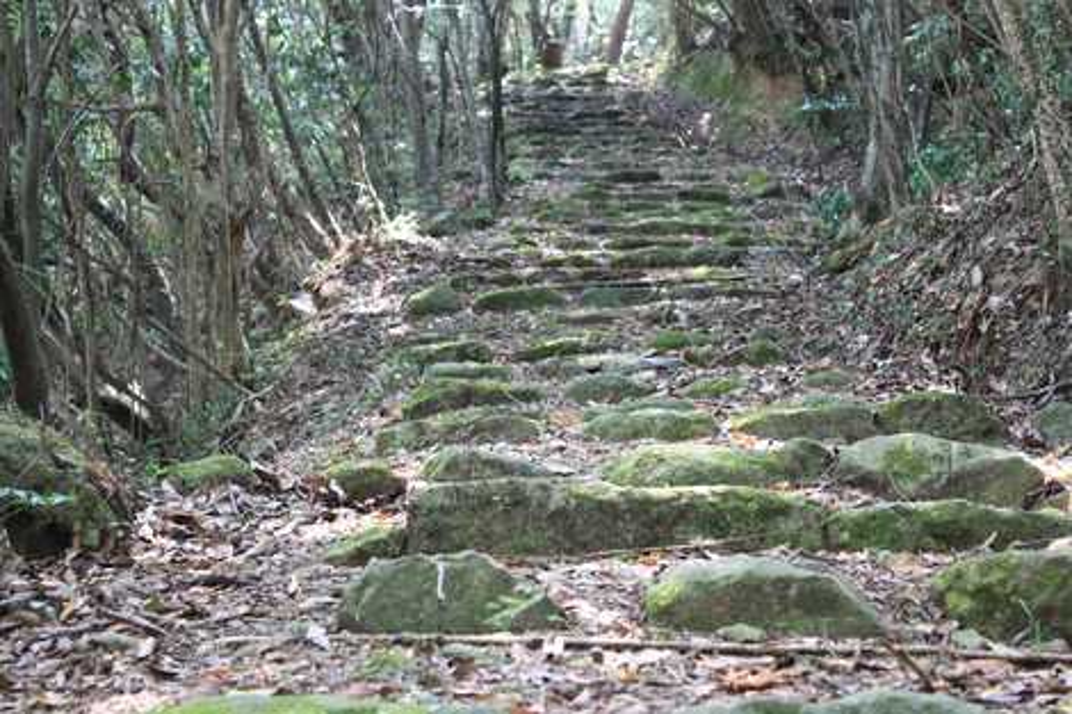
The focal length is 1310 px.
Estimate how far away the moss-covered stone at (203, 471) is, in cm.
447.7
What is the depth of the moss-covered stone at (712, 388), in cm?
560.5
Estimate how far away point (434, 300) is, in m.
7.816
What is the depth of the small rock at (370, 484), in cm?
421.5
